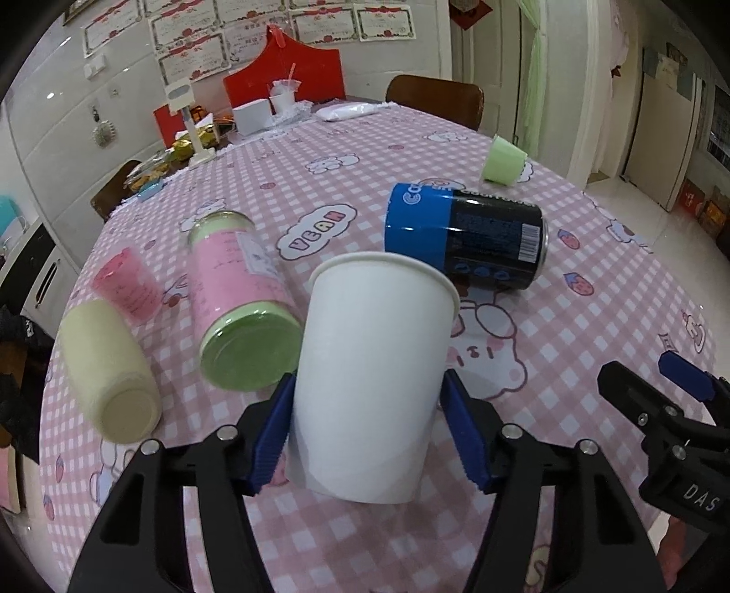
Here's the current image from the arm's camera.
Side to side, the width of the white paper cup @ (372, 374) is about two inches.
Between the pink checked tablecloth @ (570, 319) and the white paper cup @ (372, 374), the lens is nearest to the white paper cup.
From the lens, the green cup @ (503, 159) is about ten inches away.
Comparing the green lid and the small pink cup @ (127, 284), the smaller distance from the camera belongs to the green lid.
